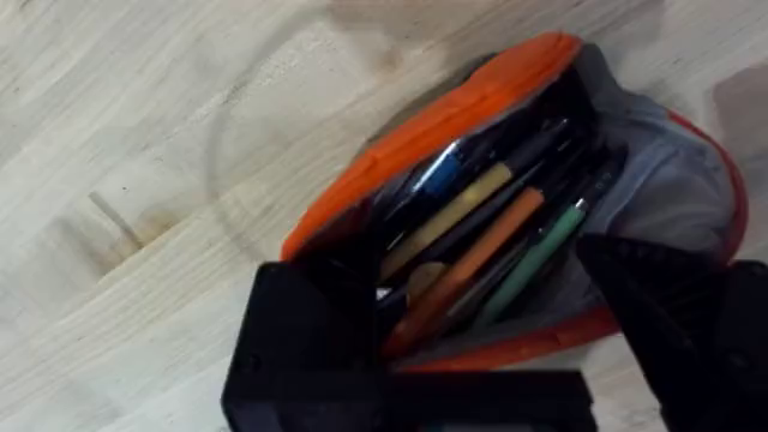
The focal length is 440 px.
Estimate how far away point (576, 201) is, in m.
0.207
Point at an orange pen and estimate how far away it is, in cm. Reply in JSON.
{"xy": [417, 325], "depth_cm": 22.0}
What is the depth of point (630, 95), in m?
0.187
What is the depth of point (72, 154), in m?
0.271
